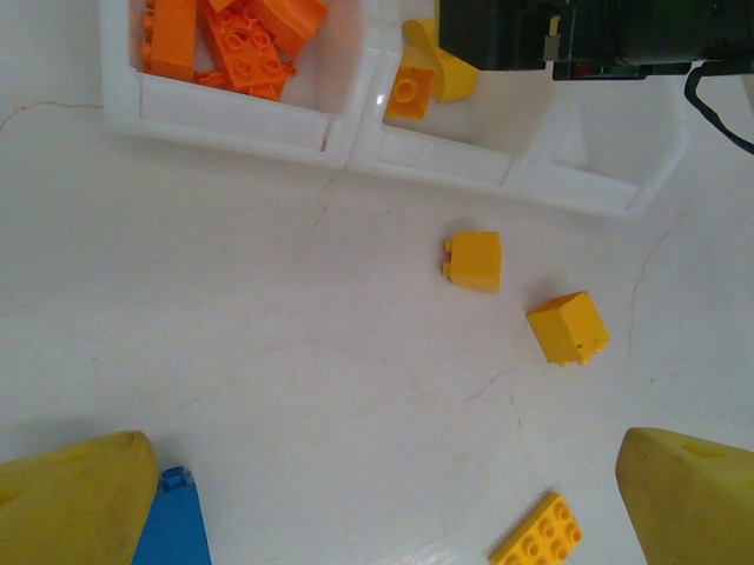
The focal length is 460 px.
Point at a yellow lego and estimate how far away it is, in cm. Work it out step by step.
Pixel: (567, 324)
Endpoints: (541, 345), (599, 316)
Size in the image = sqrt((599 - 541)^2 + (345 - 316)^2) = 65 px
Physical size ≈ 4.3 cm
Distance from the camera = focal length * physical size / size in the image = 460 * 4.3 / 65 = 30.4 cm
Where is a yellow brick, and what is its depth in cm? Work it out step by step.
Pixel: (475, 252)
Endpoints: (472, 232), (472, 288)
Size in the image = 288 - 232 = 56 px
Physical size ≈ 3.6 cm
Distance from the camera = focal length * physical size / size in the image = 460 * 3.6 / 56 = 29.6 cm
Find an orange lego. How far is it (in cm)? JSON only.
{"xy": [169, 46], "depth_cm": 22.7}
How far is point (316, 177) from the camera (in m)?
0.284
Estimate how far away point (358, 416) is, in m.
0.263
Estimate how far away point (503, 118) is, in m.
0.312
